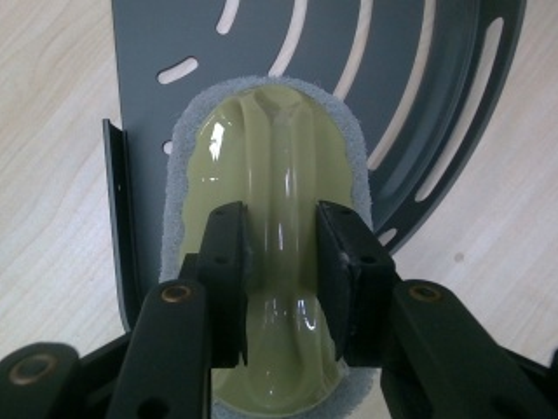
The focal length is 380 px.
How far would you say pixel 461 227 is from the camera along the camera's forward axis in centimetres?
25.4

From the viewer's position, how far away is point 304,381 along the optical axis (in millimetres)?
101

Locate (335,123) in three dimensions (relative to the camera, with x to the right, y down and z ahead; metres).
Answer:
(0.017, -0.027, 0.120)

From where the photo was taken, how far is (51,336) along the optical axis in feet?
0.699

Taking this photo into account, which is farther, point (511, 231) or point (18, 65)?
point (511, 231)

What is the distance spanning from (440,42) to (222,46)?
135 mm

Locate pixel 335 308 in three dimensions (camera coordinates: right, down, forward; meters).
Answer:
(0.013, 0.022, 0.087)

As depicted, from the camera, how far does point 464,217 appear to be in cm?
25.4

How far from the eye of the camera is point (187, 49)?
0.218 m

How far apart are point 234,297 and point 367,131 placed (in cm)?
18.7

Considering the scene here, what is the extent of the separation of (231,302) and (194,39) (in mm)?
191

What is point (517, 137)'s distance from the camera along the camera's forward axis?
0.846ft

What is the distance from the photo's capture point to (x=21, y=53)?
202 mm

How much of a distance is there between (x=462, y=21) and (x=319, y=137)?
0.190 m

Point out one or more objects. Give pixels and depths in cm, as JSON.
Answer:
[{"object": "dark grey slotted corner shelf", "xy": [433, 96], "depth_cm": 24.4}]

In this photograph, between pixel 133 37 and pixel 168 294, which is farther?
pixel 133 37

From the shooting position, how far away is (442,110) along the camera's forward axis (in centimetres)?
24.4

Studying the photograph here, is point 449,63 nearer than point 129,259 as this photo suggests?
No
